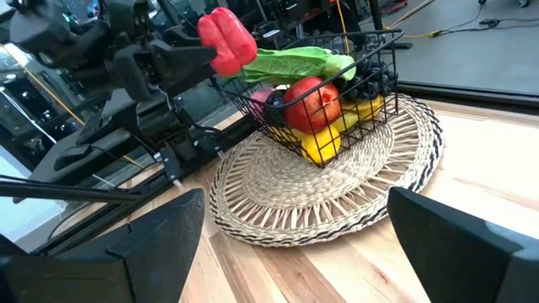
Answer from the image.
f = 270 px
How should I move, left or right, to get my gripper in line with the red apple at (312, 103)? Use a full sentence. In the photo, the red apple at (312, 103) is found to the right of the gripper.
